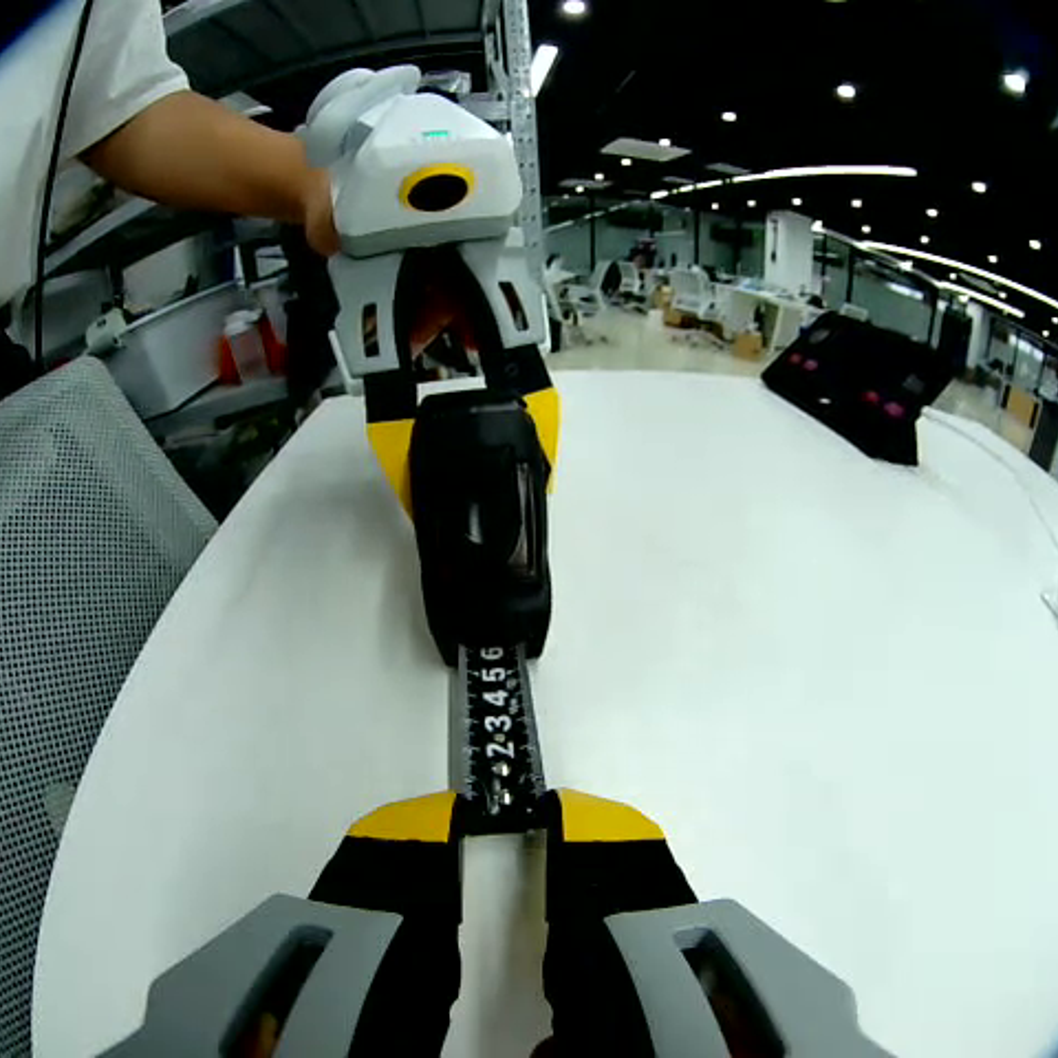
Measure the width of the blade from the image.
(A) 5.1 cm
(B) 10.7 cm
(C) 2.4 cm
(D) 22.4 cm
C

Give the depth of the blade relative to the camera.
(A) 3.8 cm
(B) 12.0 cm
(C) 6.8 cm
B

